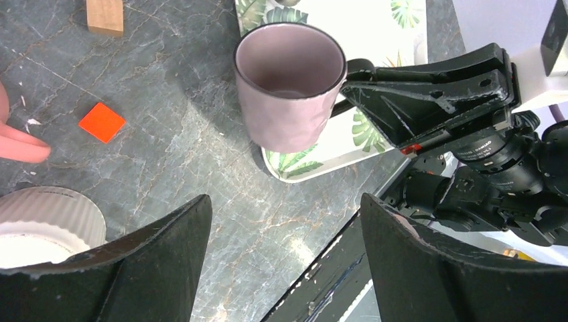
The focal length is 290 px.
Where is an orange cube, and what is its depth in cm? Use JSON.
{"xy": [101, 122], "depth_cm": 23.7}
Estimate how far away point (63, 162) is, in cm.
24.8
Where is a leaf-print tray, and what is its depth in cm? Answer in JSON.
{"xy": [377, 28], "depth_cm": 40.3}
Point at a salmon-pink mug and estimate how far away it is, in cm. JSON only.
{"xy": [22, 147], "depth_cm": 18.7}
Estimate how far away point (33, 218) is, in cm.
17.8
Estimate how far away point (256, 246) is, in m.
0.361
